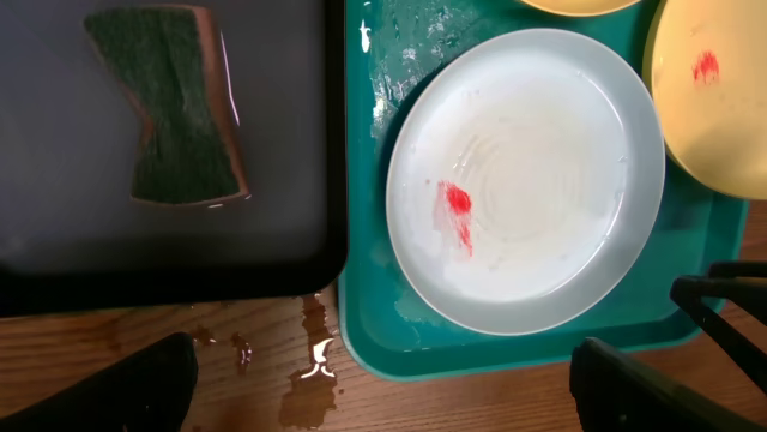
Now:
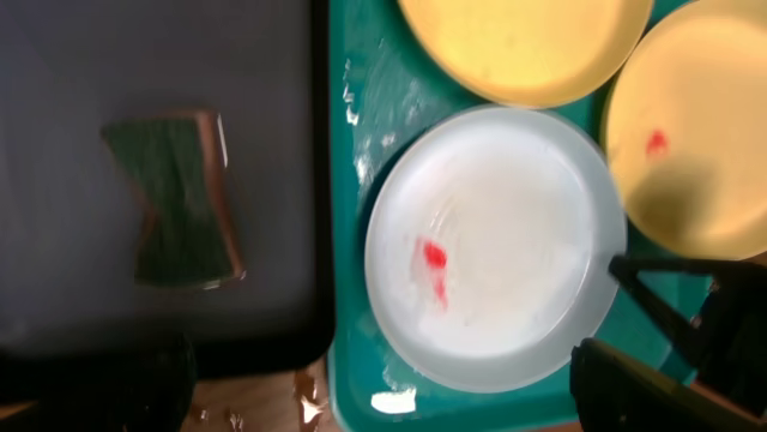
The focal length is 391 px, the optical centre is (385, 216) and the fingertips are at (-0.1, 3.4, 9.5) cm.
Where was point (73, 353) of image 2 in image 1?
[74, 271]
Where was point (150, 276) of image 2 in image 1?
[148, 190]
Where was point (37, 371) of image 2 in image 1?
[38, 288]
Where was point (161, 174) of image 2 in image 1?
[155, 73]
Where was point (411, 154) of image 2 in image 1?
[432, 88]
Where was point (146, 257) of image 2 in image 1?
[144, 167]
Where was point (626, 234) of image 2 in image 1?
[664, 171]
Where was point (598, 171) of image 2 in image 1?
[641, 102]
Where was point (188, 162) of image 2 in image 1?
[185, 60]
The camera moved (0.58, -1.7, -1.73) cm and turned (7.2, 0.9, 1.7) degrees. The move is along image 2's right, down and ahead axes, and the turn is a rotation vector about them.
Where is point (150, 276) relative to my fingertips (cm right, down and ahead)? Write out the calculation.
Match in image 1: (148, 190)
Lens distortion: small
With the camera's turn undone = (148, 190) rotated by (-7.2, -0.9, -1.7) degrees = (139, 246)
Disparity in y = 246 - 276 = -30 px
Pixels from centre = 246 - 216 = 30 px
Depth = (focal length * move down - pixels from centre * move ahead) / disparity = (391 * (-1.7) - 30 * (-1.73)) / (-30) = (-664.7 - (-51.9)) / (-30) = -612.8 / (-30) = 20.4 cm
Right of the camera = (x - centre x) * depth / focal length = (150 - 385) * 20.4 / 391 = -12.3 cm
Down from the camera = (y - centre y) * depth / focal length = (276 - 216) * 20.4 / 391 = 3.1 cm
Offset = (right, down, depth) - fingertips = (-12.3, 3.1, 20.4) - (-0.1, 3.4, 9.5) = (-12.2, -0.3, 10.9) cm
Between the fingers? no
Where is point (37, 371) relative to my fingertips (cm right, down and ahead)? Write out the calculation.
Match in image 1: (38, 288)
Lens distortion: small
With the camera's turn undone = (38, 288) rotated by (-7.2, -0.9, -1.7) degrees = (18, 353)
Disparity in x = 18 - 37 = -19 px
Pixels from centre = 18 - 385 = -367 px
Depth = (focal length * move right - pixels from centre * move ahead) / disparity = (391 * 0.58 - (-367) * (-1.73)) / (-19) = (226.78 - 634.91) / (-19) = -408.13 / (-19) = 21.5 cm
Right of the camera ≈ -19.4 cm
Down from the camera ≈ 8.6 cm
Offset = (right, down, depth) - fingertips = (-19.4, 8.6, 21.5) - (-0.1, 3.4, 9.5) = (-19.3, 5.2, 12.0) cm
Between the fingers? no
